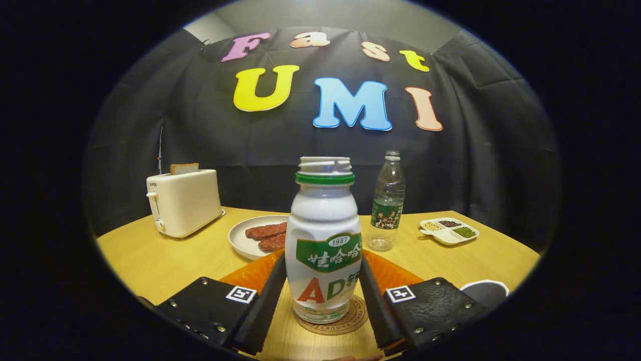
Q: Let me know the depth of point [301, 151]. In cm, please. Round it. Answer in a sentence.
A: From the viewpoint of this photo, point [301, 151] is 65 centimeters away.
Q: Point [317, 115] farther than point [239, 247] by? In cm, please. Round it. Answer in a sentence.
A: How much farther point [317, 115] is than point [239, 247] from the camera: 37 centimeters.
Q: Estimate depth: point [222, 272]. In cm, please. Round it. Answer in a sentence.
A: The z-distance from the camera to point [222, 272] is 19 centimeters.
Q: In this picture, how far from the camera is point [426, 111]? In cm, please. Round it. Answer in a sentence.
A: Point [426, 111] has a depth from the camera of 64 centimeters.
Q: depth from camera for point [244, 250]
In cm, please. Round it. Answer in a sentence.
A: As far as I can tell, point [244, 250] is 27 centimeters from the camera.
